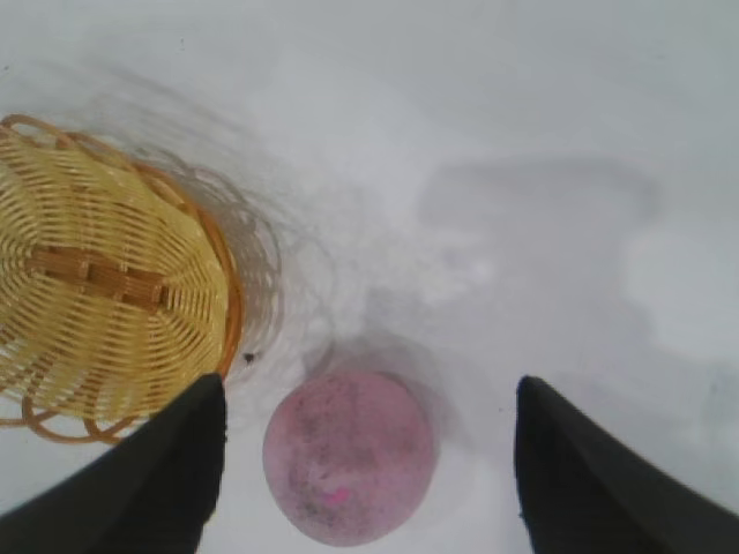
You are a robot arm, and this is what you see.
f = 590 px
[request] How far are the peach at 349,456 and the basket at 110,290 from each other (inches)?
[reply] 5.4
[request] Camera-to-basket at 110,290 range (inches)?
[reply] 10.3
[request] What's the z-distance of the peach at 349,456 from the camera (inches)?
[reply] 7.8
[request] farther from camera: the spot at pixel 641,133 or the spot at pixel 148,272?
[reply] spot at pixel 148,272
[request] What's the depth to the spot at pixel 49,394 (inches)?
[reply] 9.9
[request] Tell me the distance from the camera to the spot at pixel 405,218. (in inches)
[reply] 9.4
